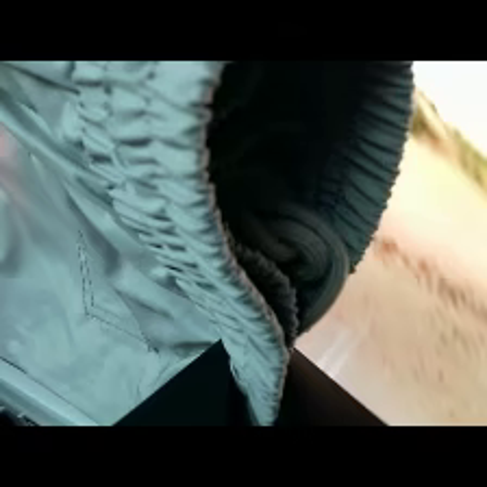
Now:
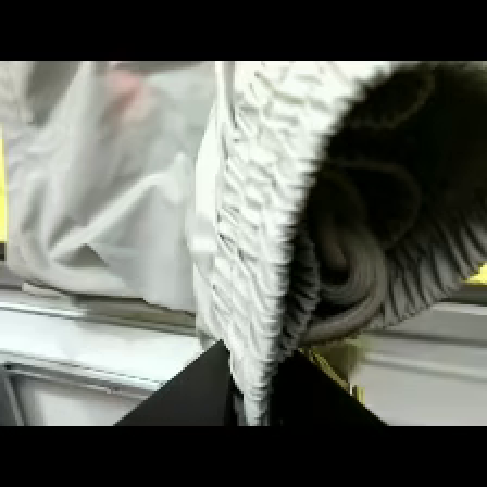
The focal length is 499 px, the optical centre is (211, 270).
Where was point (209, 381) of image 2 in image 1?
on the gripper
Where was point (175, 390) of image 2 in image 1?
on the gripper
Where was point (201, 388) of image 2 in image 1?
on the gripper
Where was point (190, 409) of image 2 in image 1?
on the gripper
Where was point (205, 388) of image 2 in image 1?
on the gripper
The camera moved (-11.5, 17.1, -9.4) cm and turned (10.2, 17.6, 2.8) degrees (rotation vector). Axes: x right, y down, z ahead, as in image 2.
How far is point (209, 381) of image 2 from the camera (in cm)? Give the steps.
Match in image 1: it moves with the camera, so can't triangulate
Depth ~ 12.5 cm
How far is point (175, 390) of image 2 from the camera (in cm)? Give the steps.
Match in image 1: it moves with the camera, so can't triangulate
Depth ~ 12.0 cm
